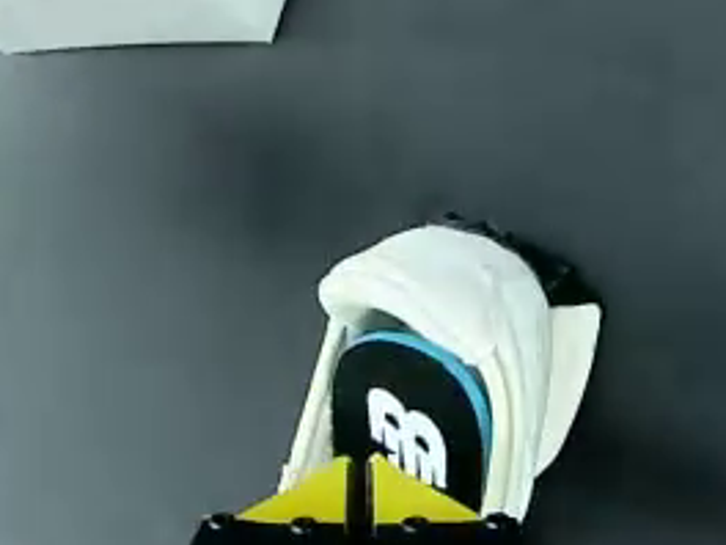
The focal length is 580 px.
Which is farther away in this picture, pixel (x=210, y=265) or pixel (x=342, y=414)? Tell me briefly.
Answer:
The farther one is pixel (x=210, y=265).
From where this photo was taken, how far away is pixel (x=427, y=213)? Tell me briefly.
Answer:
That's 26.9 cm.
Please verify whether the lens is less than 10 cm from pixel (x=281, y=375). (Y/N)
Answer:
N
Please report the distance between the lens and pixel (x=125, y=15). Tell me briefly.
Answer:
Maybe 31.4 cm.
Find the depth of pixel (x=675, y=218). Tell me briefly.
Answer:
Depth: 21.7 cm.
More than 70 cm between the camera and pixel (x=163, y=114)? (Y/N)
Answer:
N
